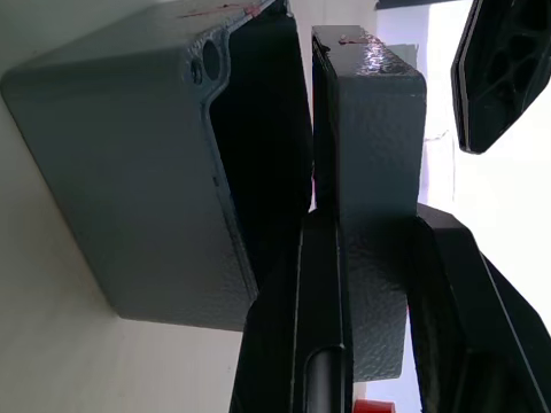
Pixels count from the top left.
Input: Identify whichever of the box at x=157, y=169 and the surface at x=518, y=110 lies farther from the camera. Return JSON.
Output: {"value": "surface at x=518, y=110"}
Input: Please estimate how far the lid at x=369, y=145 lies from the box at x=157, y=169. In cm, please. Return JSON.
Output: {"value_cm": 4.2}
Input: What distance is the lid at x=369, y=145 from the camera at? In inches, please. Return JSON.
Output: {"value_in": 3.0}
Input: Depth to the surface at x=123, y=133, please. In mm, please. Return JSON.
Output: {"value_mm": 89}
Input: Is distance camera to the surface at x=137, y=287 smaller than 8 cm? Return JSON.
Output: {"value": false}
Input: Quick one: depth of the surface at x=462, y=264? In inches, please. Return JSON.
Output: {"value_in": 2.7}
